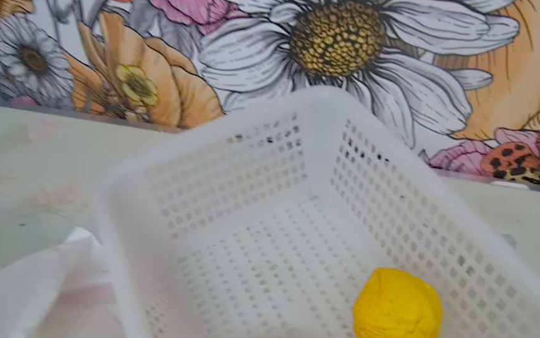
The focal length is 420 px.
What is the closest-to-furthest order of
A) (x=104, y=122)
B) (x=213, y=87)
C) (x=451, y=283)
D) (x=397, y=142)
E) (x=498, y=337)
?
(x=498, y=337), (x=451, y=283), (x=397, y=142), (x=213, y=87), (x=104, y=122)

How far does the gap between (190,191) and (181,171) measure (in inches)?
0.92

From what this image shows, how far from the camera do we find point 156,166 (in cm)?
40.6

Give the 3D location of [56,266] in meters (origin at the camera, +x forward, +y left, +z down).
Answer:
(0.298, 0.153, 0.067)

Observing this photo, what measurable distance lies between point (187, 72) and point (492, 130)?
374 mm

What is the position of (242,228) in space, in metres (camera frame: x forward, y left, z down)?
(0.458, 0.030, 0.065)

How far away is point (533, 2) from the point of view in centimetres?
38.7

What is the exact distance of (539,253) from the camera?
1.345ft

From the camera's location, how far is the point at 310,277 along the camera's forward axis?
0.408 metres

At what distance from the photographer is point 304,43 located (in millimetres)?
486

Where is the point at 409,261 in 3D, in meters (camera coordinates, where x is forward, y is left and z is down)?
(0.376, -0.128, 0.082)

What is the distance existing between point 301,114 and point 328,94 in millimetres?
33

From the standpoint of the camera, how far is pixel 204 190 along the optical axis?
43.9cm

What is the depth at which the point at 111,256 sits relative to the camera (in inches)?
12.83

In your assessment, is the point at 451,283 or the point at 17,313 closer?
the point at 17,313

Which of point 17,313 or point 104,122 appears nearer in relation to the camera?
point 17,313

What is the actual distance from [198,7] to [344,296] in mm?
337

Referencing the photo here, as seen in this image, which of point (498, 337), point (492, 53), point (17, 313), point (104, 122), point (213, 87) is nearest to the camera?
point (17, 313)

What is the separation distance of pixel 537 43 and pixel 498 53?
0.103 feet

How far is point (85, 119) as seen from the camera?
26.02 inches

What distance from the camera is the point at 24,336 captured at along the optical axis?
9.49 inches

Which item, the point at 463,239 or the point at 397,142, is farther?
the point at 397,142

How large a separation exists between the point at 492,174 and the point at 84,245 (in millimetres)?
454
